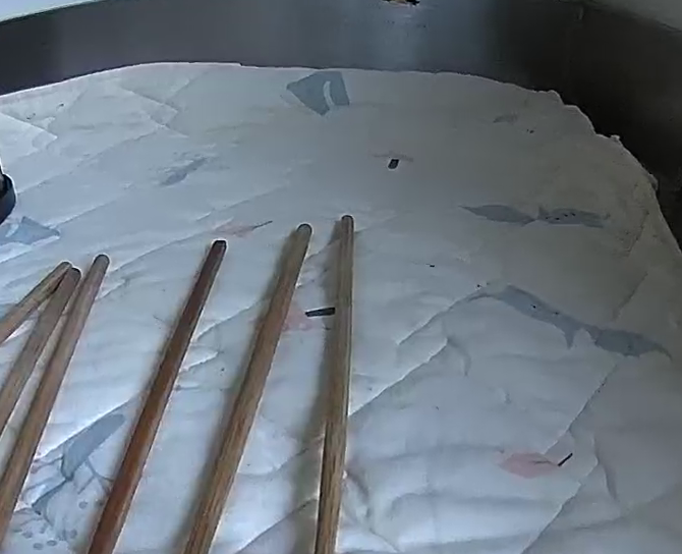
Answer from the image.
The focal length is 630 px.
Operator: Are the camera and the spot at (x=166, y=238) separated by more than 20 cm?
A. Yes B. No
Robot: A. Yes
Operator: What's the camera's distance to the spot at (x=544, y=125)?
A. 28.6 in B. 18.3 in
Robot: B. 18.3 in
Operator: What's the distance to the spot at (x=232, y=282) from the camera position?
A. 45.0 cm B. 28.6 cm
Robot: B. 28.6 cm
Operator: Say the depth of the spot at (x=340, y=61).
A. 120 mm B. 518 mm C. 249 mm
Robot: B. 518 mm
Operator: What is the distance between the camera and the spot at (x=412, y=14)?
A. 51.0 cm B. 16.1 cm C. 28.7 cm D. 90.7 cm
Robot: A. 51.0 cm
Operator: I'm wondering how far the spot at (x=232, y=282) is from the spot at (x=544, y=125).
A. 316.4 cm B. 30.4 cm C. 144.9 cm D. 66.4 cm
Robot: B. 30.4 cm
